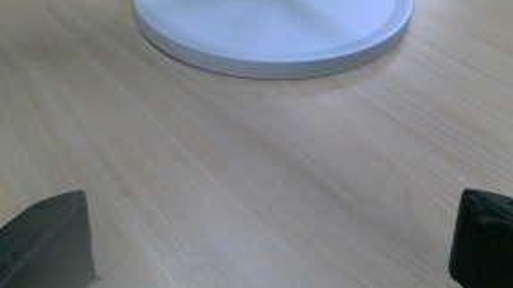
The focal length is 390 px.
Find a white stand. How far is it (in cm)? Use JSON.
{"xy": [302, 24], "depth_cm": 25.9}
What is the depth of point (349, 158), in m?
0.196
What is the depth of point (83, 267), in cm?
8.7
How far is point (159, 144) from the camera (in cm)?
20.4
